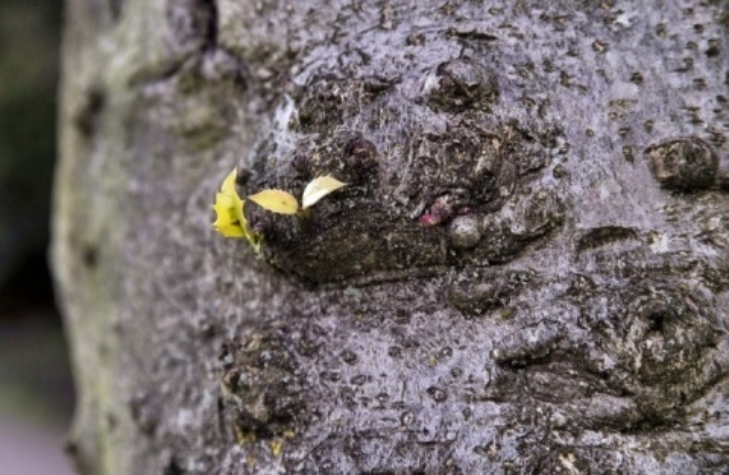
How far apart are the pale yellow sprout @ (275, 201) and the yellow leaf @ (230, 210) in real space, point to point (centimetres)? approximately 1.9 centimetres
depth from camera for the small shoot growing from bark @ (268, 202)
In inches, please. approximately 12.9 inches
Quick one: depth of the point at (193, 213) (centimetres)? approximately 40.7 centimetres
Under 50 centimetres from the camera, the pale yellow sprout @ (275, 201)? yes
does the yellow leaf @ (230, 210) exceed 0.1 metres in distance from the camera yes
